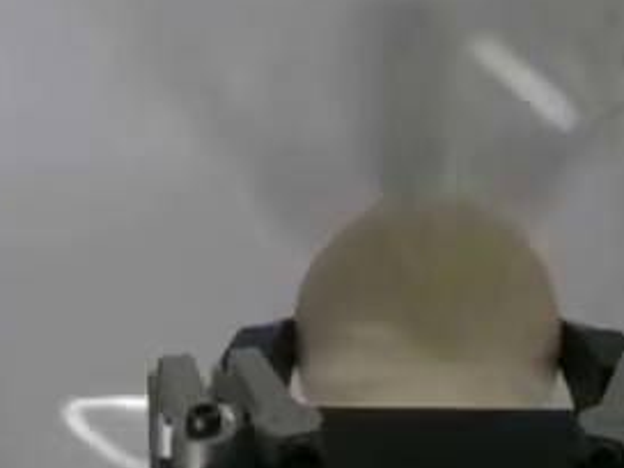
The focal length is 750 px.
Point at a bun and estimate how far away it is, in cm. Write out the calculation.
Position in the image: (425, 301)
Edges: (297, 305), (556, 305)
Size in the image = 556 - 297 = 259 px
Real size: about 7.5 cm
Depth = focal length * real size / size in the image = 750 * 7.5 / 259 = 21.7 cm
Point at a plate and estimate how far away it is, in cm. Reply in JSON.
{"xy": [60, 196], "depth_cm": 30.4}
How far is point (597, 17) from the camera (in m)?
0.338
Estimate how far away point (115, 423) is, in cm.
30.2
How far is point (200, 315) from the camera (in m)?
0.308
